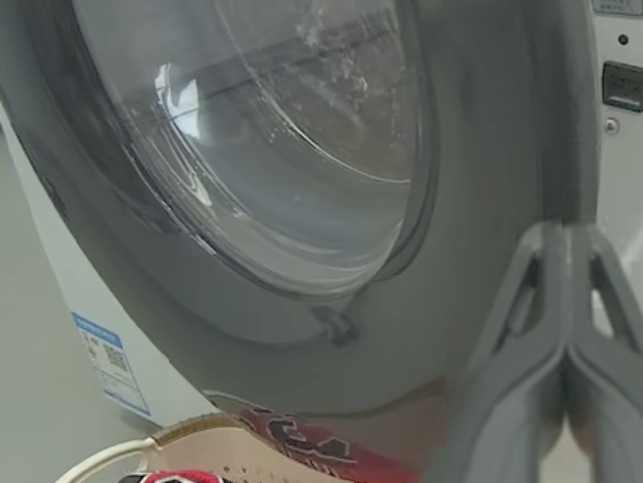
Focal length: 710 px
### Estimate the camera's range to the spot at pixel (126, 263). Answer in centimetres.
Maybe 50.0 centimetres.

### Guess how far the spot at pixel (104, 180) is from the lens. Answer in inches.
The camera is 19.4 inches from the spot at pixel (104, 180).

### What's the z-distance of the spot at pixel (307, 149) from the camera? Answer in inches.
That's 18.8 inches.

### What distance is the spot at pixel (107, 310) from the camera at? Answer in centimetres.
The spot at pixel (107, 310) sits about 65.6 centimetres away.

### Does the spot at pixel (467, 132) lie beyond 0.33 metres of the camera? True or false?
false

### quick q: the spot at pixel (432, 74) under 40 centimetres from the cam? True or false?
true

